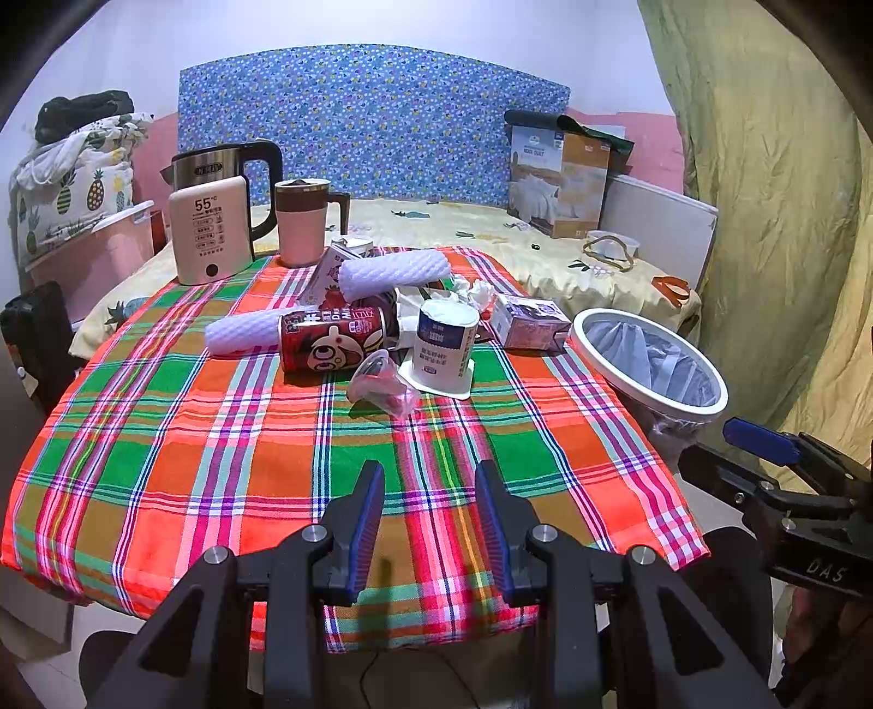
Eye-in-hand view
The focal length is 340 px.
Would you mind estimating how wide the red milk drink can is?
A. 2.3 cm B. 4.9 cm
B
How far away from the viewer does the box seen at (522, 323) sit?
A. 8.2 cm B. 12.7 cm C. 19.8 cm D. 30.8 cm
D
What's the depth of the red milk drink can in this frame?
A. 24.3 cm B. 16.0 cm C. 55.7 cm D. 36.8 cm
A
